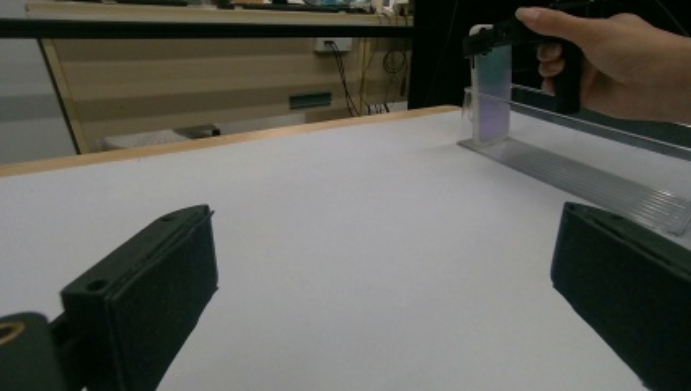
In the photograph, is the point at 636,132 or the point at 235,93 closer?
the point at 636,132

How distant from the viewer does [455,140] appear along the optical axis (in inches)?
19.36

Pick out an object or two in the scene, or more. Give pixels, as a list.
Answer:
- clear ribbed plastic tray (587, 184)

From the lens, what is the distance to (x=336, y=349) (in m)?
0.18

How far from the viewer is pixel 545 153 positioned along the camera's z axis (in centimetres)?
41.1

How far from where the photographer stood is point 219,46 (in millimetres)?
1331

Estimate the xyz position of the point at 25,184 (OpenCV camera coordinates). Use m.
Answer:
(-0.297, -0.010, 0.324)

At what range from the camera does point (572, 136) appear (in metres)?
0.38

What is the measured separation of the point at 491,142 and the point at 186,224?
0.42 metres

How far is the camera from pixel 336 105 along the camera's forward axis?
5.624ft

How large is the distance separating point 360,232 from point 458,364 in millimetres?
126

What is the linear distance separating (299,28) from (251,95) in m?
0.44

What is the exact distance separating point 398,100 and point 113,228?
5.754 feet

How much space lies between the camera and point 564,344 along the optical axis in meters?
0.19

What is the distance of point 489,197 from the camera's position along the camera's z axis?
1.135 feet

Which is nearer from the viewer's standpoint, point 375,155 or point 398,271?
point 398,271

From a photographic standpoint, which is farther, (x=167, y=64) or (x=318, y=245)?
(x=167, y=64)

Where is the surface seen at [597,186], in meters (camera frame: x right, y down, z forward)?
(0.269, -0.010, 0.376)
